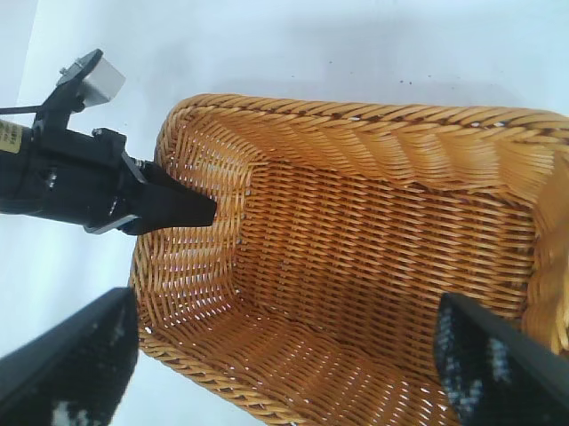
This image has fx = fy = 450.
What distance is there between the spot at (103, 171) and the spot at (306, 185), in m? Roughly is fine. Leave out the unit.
0.15

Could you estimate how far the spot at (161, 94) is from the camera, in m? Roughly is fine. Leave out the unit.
0.48

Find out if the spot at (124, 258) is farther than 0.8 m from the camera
No.

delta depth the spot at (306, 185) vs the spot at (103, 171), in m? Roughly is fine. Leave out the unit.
0.07

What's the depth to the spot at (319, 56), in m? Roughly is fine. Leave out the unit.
0.38

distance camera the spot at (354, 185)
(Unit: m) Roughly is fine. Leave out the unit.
0.34

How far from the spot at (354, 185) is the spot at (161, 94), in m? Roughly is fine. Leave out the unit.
0.25

